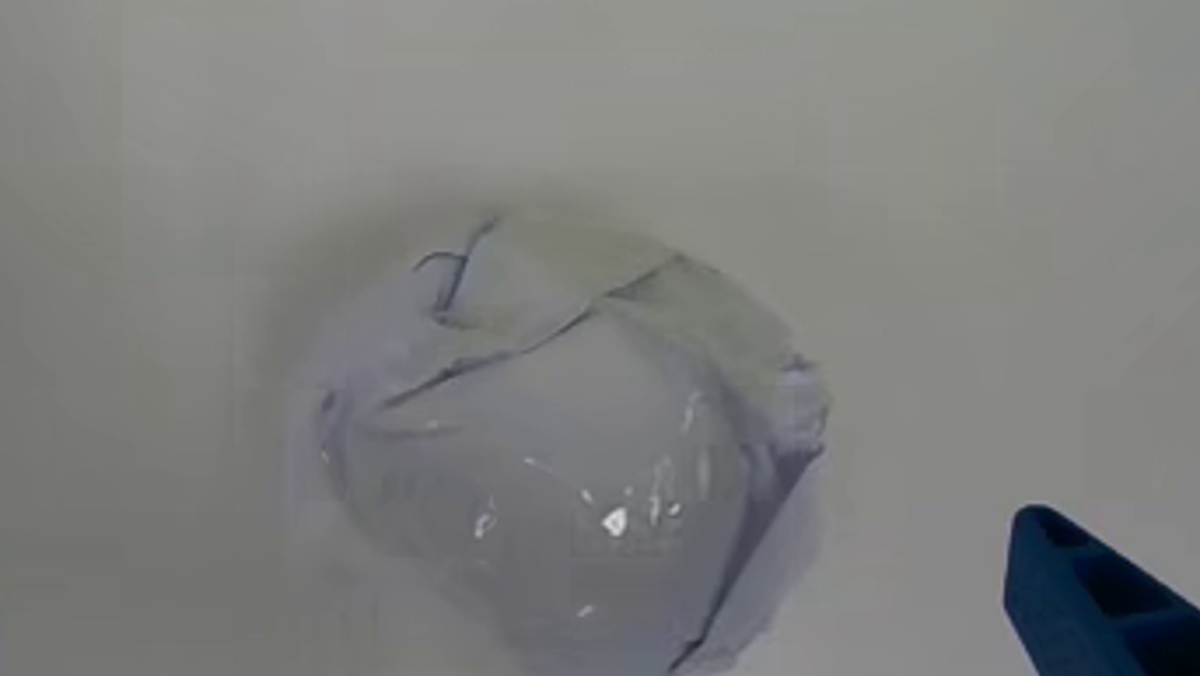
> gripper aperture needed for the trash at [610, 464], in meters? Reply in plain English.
0.072 m or so.
